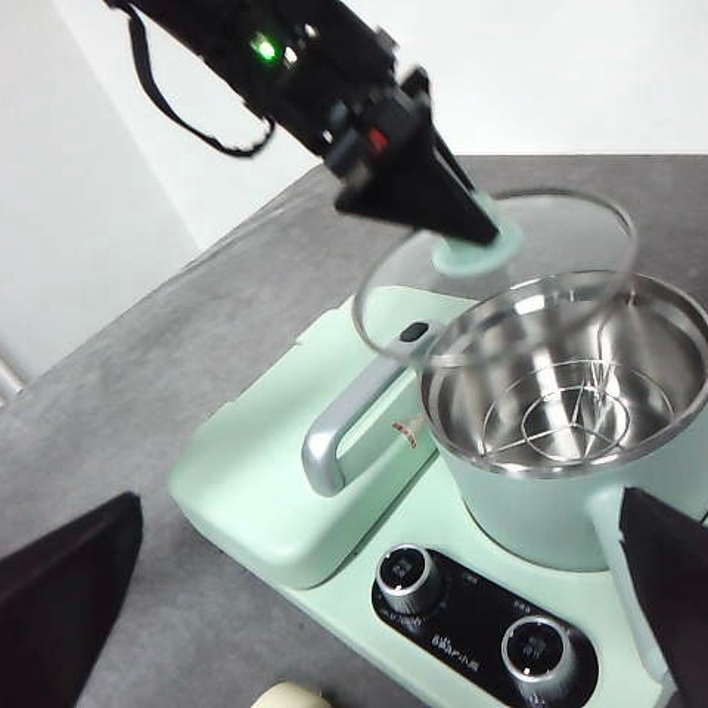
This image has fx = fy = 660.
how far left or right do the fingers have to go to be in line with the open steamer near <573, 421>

Right 10.6 centimeters.

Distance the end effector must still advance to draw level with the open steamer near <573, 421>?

22.5 centimeters.

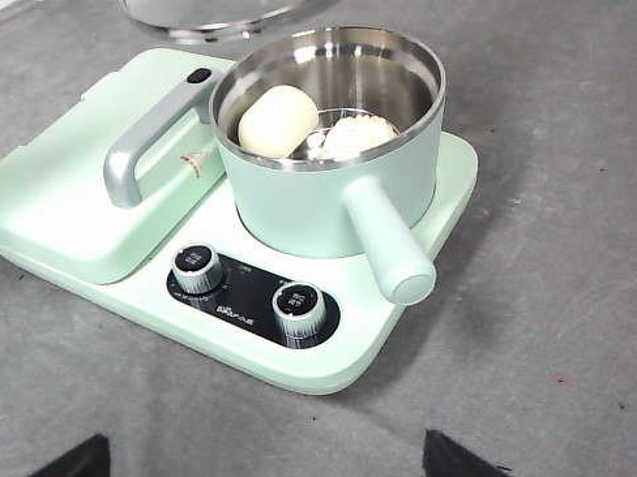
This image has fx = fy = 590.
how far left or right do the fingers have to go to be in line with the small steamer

Right 3.9 centimeters.

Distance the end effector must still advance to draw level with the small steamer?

26.6 centimeters.

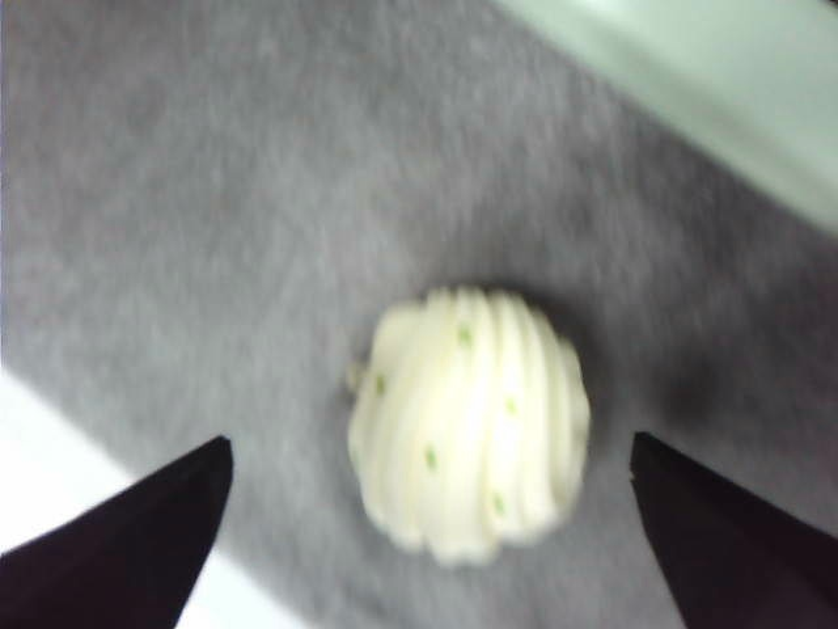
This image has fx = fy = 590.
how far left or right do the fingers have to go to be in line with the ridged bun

Right 0.7 centimeters.

